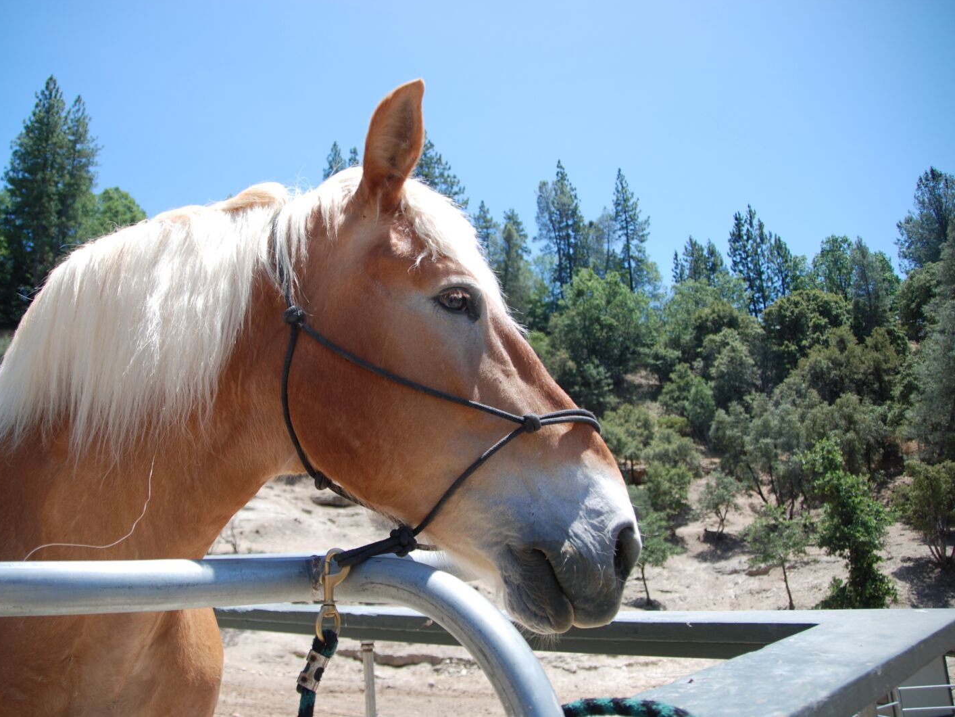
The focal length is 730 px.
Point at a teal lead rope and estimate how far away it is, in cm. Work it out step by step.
Pixel: (622, 708)
Edge pixels: (560, 705), (691, 713)
Apparent size = √((691 − 560)² + (713 − 705)²) = 131 px
True size ≈ 14.3 cm
Depth = focal length × true size ÷ apparent size = 730 × 14.3 ÷ 131 = 79.7 cm
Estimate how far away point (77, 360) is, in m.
1.349
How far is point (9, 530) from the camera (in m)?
1.286
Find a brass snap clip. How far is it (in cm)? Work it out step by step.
Pixel: (330, 594)
Edge pixels: (322, 640), (336, 548)
Apparent size = √((336 − 322)² + (640 − 548)²) = 93 px
True size ≈ 11.6 cm
Depth = focal length × true size ÷ apparent size = 730 × 11.6 ÷ 93 = 91.1 cm
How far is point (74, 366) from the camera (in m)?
1.351
